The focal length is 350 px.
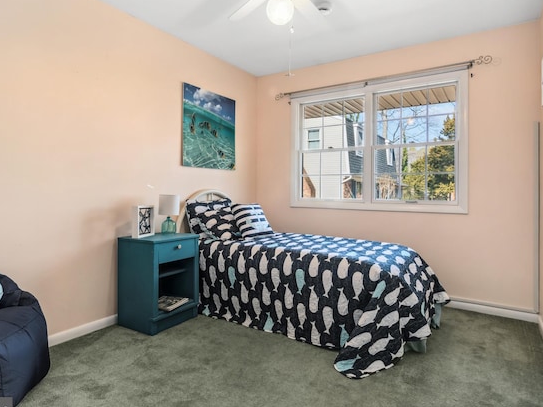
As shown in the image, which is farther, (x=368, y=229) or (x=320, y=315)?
(x=368, y=229)

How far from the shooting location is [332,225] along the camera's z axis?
156 inches

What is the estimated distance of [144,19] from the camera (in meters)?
2.97

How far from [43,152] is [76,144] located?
0.79 feet

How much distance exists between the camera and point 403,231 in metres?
3.56

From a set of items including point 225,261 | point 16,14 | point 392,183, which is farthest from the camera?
point 392,183

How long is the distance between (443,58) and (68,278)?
12.2ft

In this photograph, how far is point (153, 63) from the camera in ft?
10.3

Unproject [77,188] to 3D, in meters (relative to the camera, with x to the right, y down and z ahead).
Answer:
(-1.42, -0.11, 2.55)

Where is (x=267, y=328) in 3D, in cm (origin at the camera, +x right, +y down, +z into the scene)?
(-3, 96, 269)

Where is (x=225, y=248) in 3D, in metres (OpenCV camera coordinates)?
(-0.39, 0.38, 2.99)

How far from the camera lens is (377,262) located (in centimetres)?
235

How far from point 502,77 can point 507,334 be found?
7.02ft

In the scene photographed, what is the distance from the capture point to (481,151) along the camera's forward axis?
127 inches

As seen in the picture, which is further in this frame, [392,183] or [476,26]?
[392,183]

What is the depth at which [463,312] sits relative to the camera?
3.18 m

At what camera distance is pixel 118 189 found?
2835 mm

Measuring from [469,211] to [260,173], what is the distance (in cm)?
235

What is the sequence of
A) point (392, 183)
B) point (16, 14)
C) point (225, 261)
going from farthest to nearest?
1. point (392, 183)
2. point (225, 261)
3. point (16, 14)

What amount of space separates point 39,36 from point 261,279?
2286 mm

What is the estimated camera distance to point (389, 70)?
363 centimetres

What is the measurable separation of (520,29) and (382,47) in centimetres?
112

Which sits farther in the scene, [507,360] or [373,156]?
[373,156]
